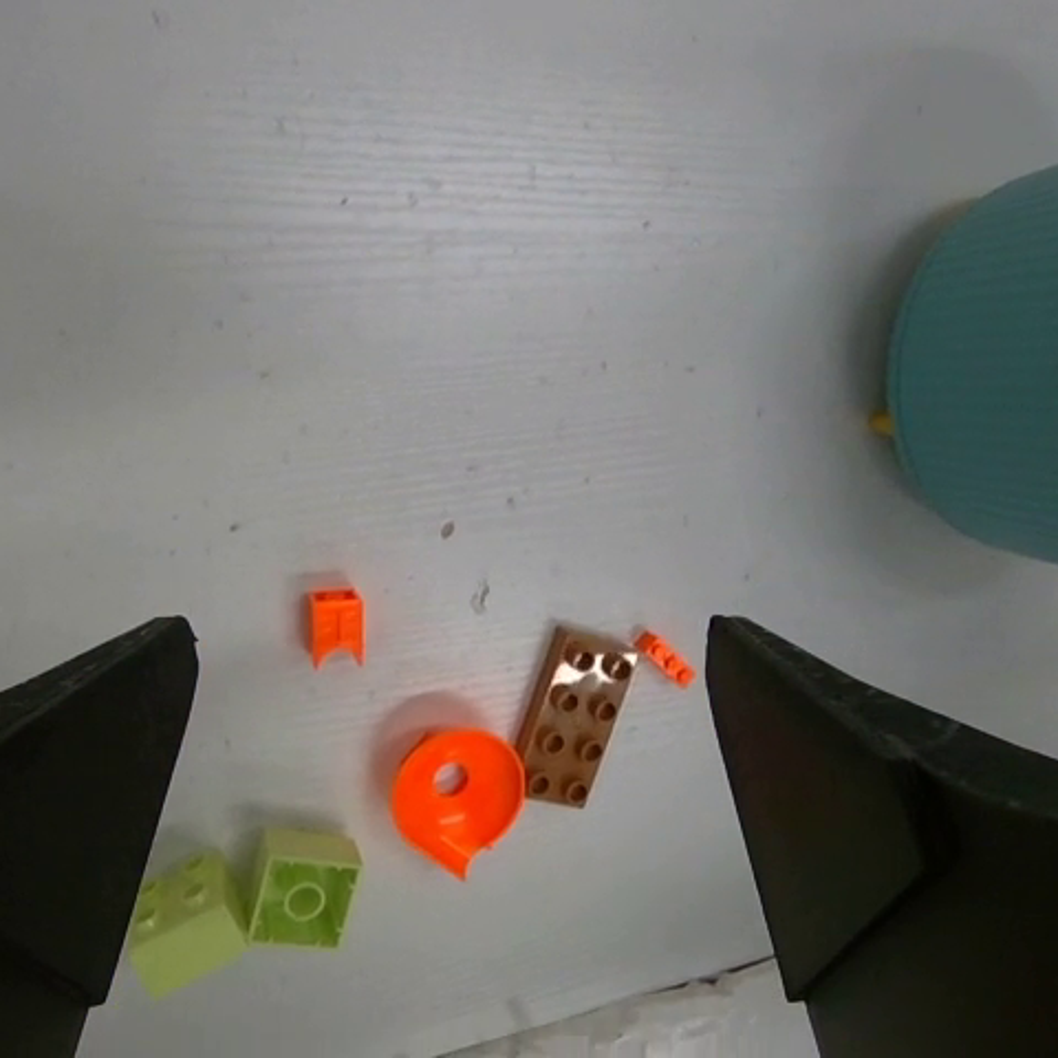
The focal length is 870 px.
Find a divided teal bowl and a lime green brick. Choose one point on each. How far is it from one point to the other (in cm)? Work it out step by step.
Divided teal bowl: at (992, 318), depth: about 27.4 cm
Lime green brick: at (190, 924), depth: about 26.0 cm
Gap across the image: about 31.5 cm
Depth gap = 27.4 - 26.0 = 1.4 cm
Straight-line distance = sqrt(gap across the image^2 + depth gap^2) = sqrt(31.5^2 + 1.4^2) = 31.5 cm
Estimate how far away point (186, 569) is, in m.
0.272
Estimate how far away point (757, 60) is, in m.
0.303
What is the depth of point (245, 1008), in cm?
30.3
